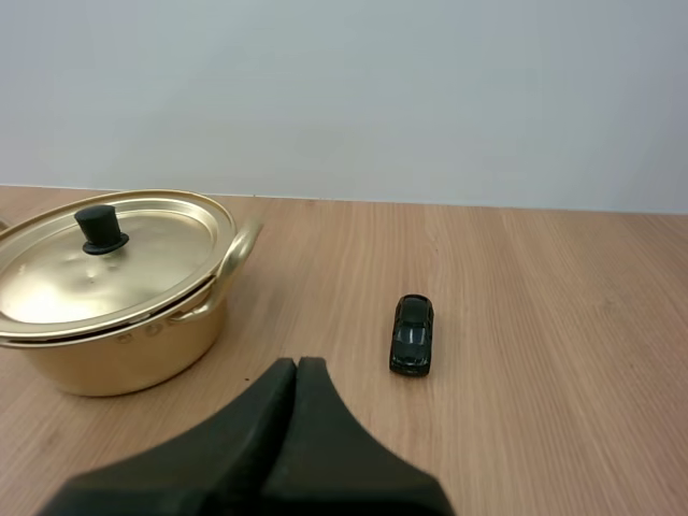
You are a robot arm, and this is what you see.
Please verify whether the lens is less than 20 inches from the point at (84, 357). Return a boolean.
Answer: True
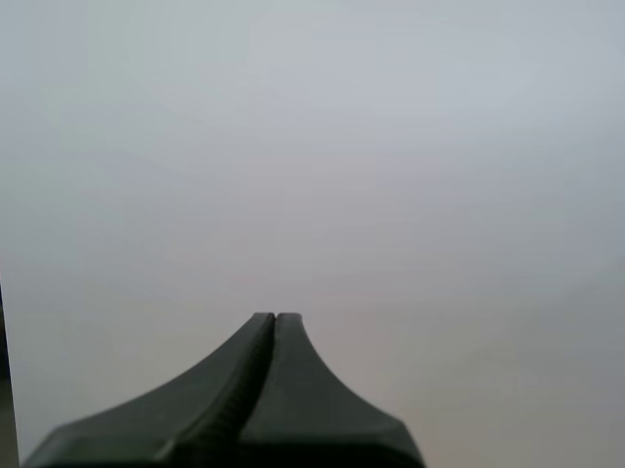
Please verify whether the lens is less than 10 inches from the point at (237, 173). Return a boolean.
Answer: False
